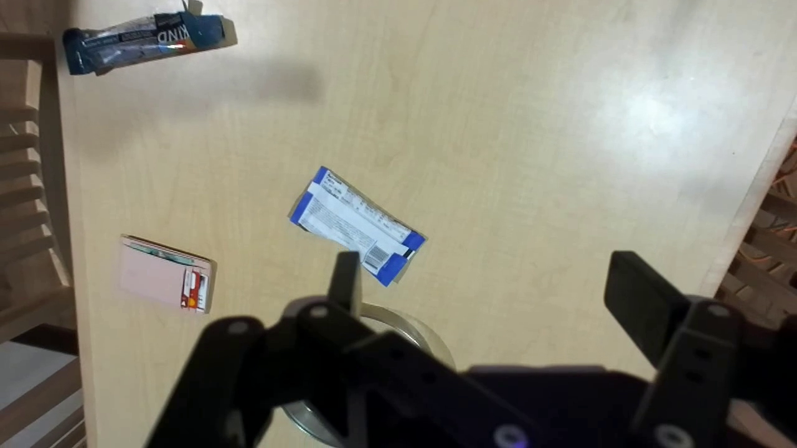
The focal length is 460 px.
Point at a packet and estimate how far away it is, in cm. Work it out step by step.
Position in the image: (355, 224)
Edge pixels: (303, 191), (408, 263)
Size in the image = √((408 - 303)² + (263 - 191)²) = 127 px
True size ≈ 14.0 cm
Distance from the camera = focal length · true size / size in the image = 460 · 14.0 / 127 = 50.7 cm
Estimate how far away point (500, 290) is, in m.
0.525
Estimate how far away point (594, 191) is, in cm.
47.5
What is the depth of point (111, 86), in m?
0.498
